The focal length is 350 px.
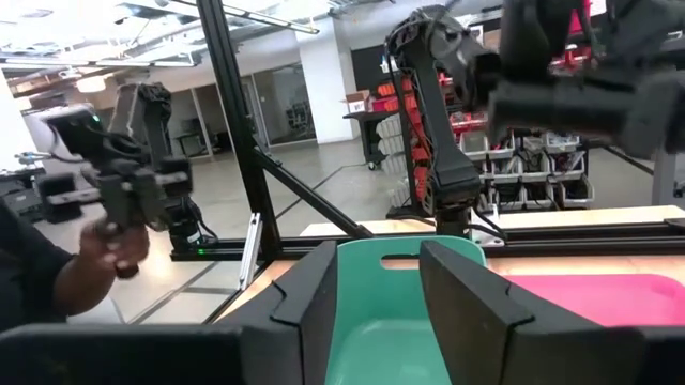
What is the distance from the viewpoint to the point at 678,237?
498 mm

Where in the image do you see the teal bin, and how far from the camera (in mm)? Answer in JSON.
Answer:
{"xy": [377, 320], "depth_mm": 463}

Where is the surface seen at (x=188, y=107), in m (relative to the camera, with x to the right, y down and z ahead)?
(-2.316, -1.297, 5.119)

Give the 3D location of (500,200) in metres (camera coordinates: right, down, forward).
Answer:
(0.968, 0.038, 2.131)

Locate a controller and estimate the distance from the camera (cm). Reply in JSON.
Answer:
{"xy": [118, 231], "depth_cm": 39.3}

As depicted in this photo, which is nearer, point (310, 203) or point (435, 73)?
point (435, 73)

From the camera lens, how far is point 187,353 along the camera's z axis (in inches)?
1.38

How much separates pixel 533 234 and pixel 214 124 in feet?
17.252

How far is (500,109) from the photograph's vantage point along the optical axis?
13.26 inches

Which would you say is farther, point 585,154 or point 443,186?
point 585,154

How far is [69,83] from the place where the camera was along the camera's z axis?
195.62 inches

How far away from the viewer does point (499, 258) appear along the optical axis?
1.864ft

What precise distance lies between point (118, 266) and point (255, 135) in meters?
0.333

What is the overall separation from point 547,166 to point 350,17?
12.892 ft

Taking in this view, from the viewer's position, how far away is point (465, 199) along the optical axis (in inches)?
22.13

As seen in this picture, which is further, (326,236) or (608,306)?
(326,236)

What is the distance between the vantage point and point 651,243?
0.499 m

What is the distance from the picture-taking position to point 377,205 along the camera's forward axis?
125.47 inches

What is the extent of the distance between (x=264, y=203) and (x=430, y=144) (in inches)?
13.40
